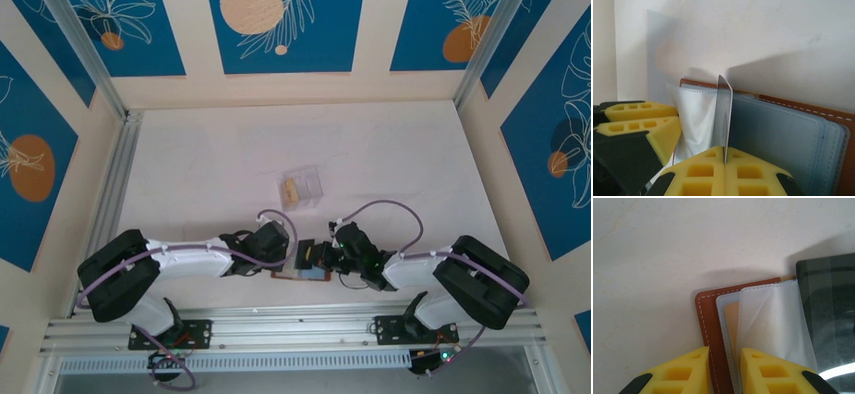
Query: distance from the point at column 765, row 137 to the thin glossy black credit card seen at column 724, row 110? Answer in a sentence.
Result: The point at column 765, row 137 and the thin glossy black credit card seen at column 724, row 110 are 1.1 inches apart.
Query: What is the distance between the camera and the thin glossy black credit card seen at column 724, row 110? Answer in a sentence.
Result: The distance from the camera to the thin glossy black credit card seen at column 724, row 110 is 3.8 inches.
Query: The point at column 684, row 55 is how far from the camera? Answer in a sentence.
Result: The point at column 684, row 55 sits 6.6 inches from the camera.
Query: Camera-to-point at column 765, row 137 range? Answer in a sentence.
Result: The point at column 765, row 137 is at a depth of 3.4 inches.
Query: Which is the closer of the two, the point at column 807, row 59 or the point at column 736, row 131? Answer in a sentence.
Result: Checking the point at column 807, row 59 against the point at column 736, row 131, the one with less depth is the point at column 807, row 59.
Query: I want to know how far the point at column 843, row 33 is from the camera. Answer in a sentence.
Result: The z-distance from the camera to the point at column 843, row 33 is 2.5 inches.
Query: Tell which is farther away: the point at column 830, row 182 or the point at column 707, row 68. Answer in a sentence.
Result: Checking the point at column 830, row 182 against the point at column 707, row 68, the farther from the camera turns out to be the point at column 707, row 68.
